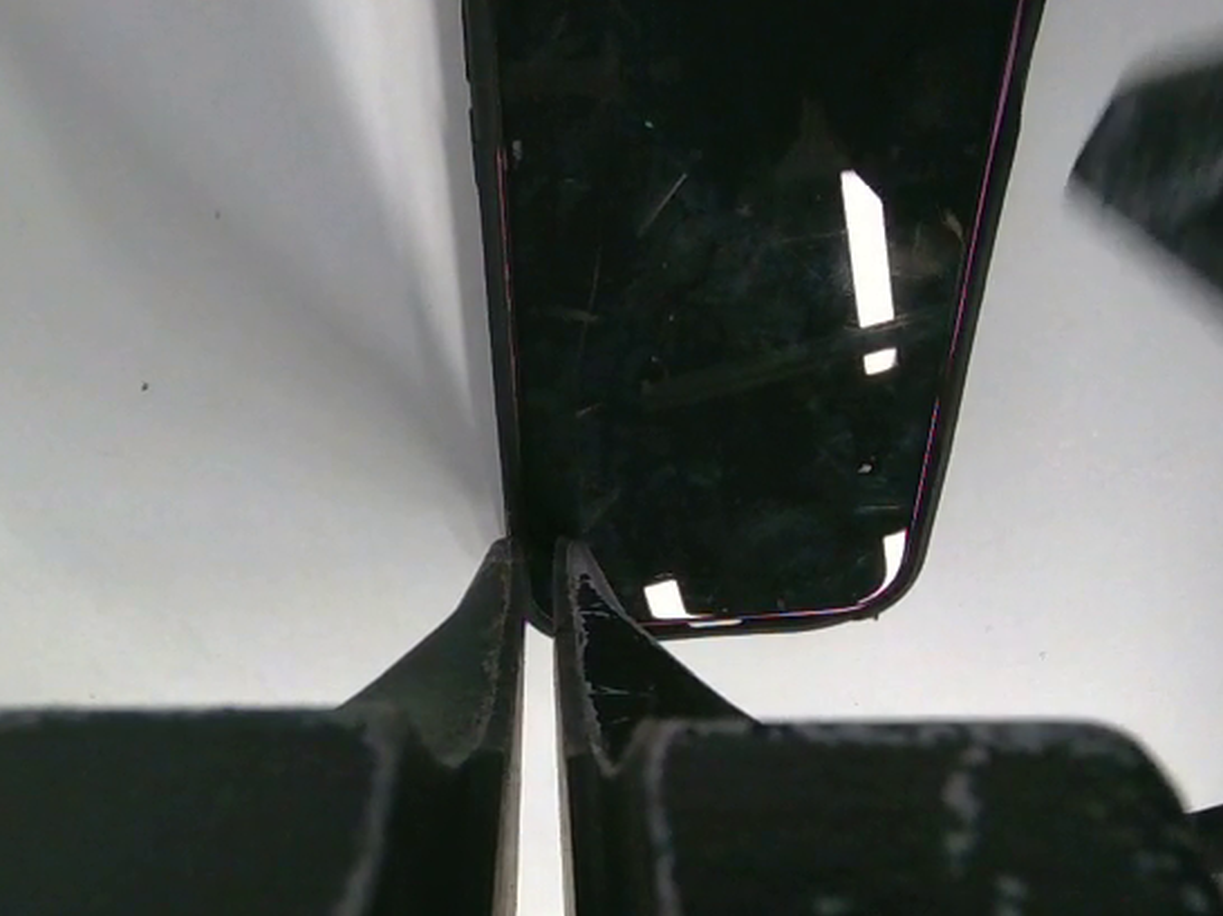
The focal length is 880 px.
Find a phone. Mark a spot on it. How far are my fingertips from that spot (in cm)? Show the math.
Where the fingertips would meet: pixel (543, 566), depth ~ 14.9 cm
Phone: pixel (749, 119), depth ~ 11.6 cm
Forward = object depth - fingertip depth = 11.6 - 14.9 = -3.3 cm
Right of the fingertips ~ 2.8 cm
Down from the fingertips ~ -6.3 cm
Total distance = sqrt(forward**2 + right**2 + down**2) = sqrt((-3.3)**2 + 2.8**2 + (-6.3)**2) = 7.6 cm
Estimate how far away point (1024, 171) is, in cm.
13.2
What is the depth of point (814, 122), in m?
0.117
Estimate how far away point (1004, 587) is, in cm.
17.2
